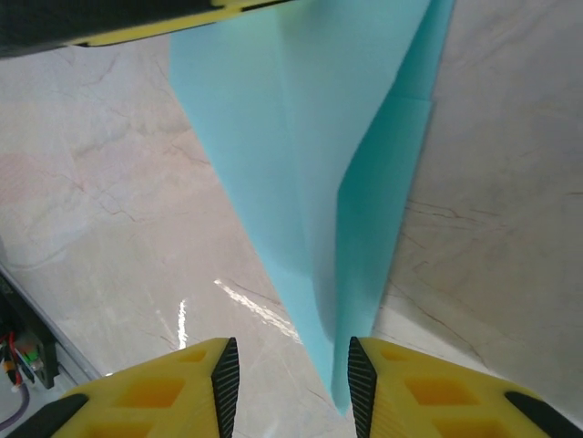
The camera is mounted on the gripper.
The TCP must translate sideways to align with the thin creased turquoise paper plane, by 0.003 meters right.
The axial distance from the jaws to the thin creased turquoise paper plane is 0.042 meters.
